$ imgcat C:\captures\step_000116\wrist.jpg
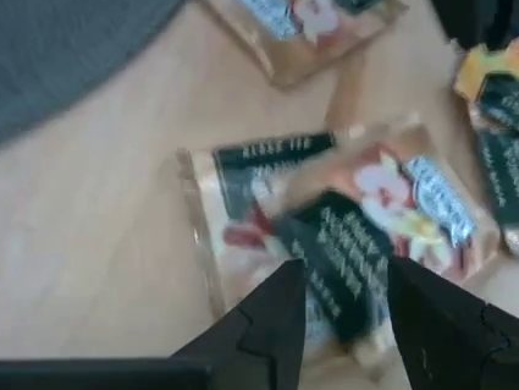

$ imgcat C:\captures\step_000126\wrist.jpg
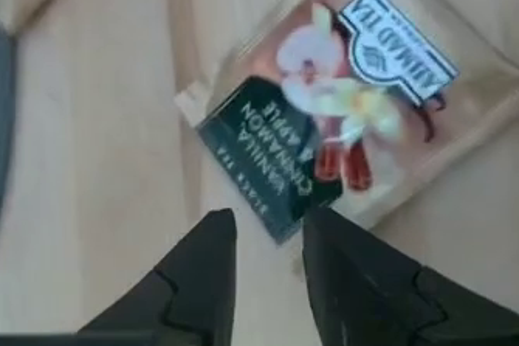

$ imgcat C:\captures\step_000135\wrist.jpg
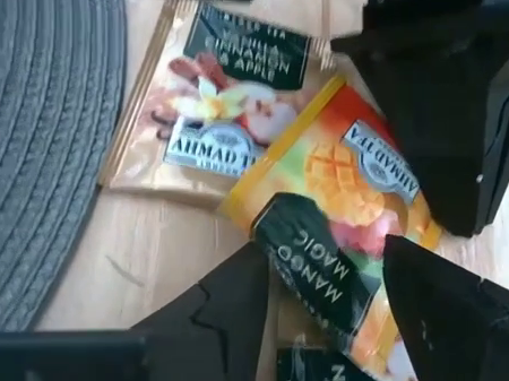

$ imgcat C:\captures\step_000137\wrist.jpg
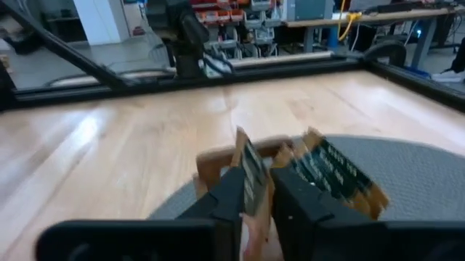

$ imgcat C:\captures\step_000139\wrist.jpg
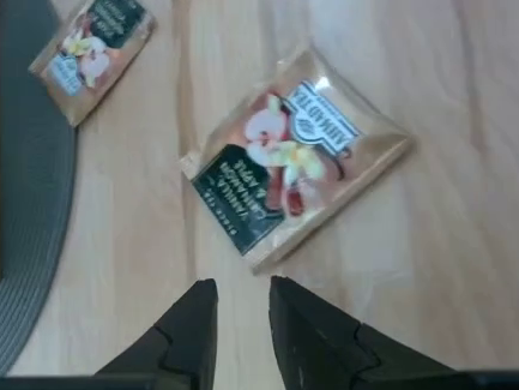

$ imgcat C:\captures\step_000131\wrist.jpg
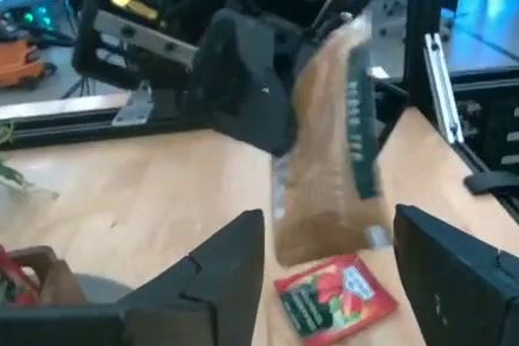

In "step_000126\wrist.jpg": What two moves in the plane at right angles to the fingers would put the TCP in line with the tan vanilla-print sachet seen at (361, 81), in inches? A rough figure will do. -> 1 inch to the right and 1 inch up
